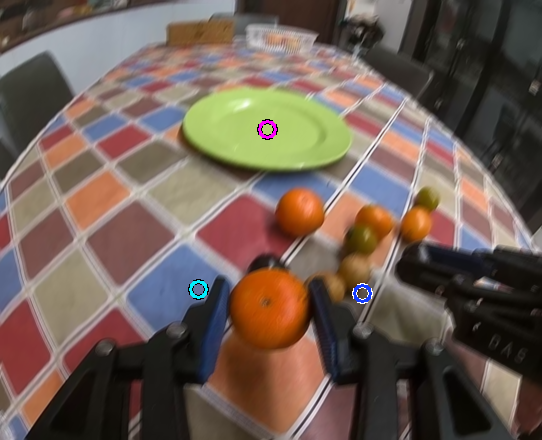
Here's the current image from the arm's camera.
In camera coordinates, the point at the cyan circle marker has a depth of 16.9 cm.
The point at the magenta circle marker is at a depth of 31.4 cm.
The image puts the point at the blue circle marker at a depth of 18.1 cm.
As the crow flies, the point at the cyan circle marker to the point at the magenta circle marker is 22.8 cm.
